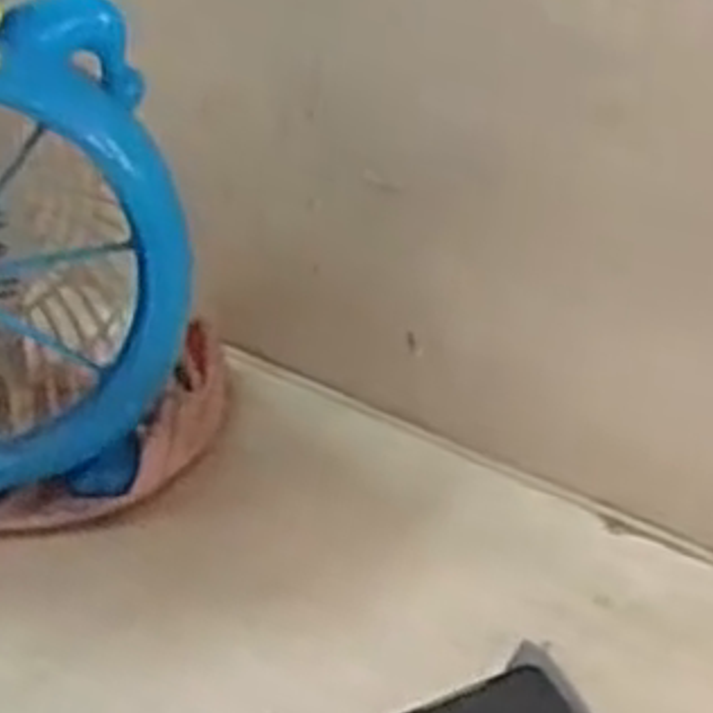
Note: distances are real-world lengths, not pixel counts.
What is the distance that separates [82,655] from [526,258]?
0.886 ft

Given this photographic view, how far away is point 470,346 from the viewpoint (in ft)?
2.313

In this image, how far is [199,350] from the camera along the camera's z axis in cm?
76.3

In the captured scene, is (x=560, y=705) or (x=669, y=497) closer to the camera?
(x=560, y=705)

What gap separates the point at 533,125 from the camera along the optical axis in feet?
2.047

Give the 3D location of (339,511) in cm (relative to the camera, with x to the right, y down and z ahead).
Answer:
(-0.8, 7.7, 71.3)

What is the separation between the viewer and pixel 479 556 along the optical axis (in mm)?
686

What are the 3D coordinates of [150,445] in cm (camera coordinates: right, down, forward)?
(-10.4, 4.5, 72.1)

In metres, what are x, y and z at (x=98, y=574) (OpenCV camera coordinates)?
(-0.123, 0.103, 0.677)

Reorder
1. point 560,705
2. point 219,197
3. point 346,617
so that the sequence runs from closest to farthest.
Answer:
point 560,705 < point 346,617 < point 219,197

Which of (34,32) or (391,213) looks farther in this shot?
(391,213)

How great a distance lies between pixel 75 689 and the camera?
624 millimetres

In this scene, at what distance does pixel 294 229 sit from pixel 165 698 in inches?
9.51

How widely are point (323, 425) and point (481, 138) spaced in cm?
18.2

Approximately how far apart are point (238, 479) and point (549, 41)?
0.271 meters

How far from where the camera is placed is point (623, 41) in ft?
1.860

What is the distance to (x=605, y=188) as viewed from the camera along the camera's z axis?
0.620 metres

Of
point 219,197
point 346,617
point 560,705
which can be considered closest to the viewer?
point 560,705

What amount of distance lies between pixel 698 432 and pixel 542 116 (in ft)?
0.520

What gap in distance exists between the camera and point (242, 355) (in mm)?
774

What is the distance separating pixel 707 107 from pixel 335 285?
0.754ft

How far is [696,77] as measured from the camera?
556mm

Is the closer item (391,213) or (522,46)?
(522,46)
